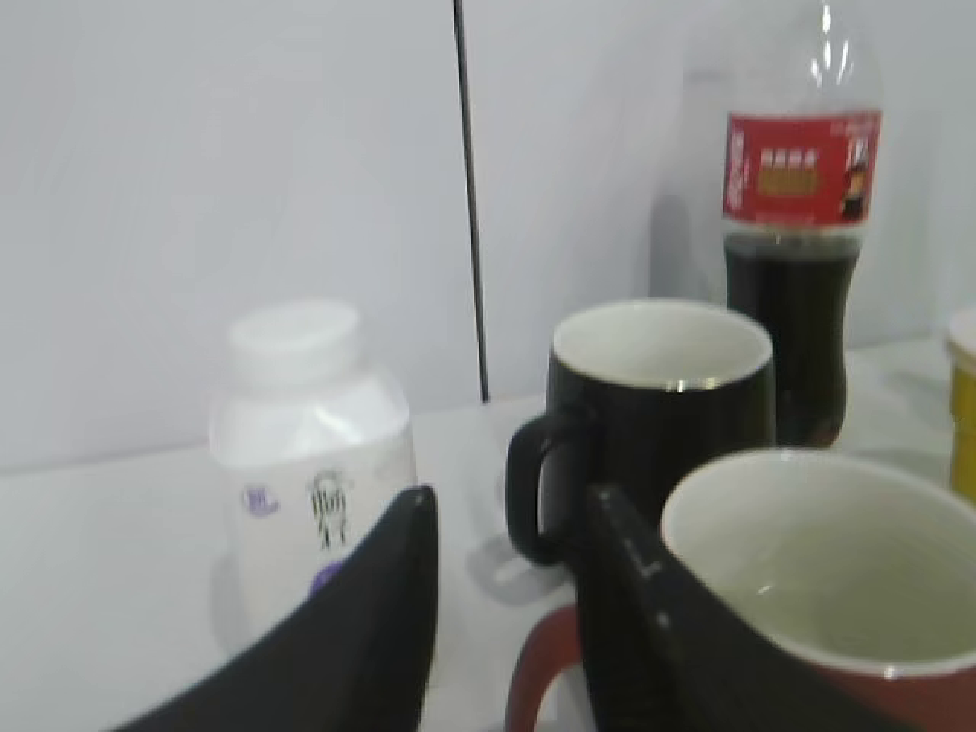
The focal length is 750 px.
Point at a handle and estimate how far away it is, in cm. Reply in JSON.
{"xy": [557, 427], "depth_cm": 25.1}
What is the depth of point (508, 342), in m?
0.427
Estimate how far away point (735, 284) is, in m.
0.346
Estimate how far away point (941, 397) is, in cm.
41.2
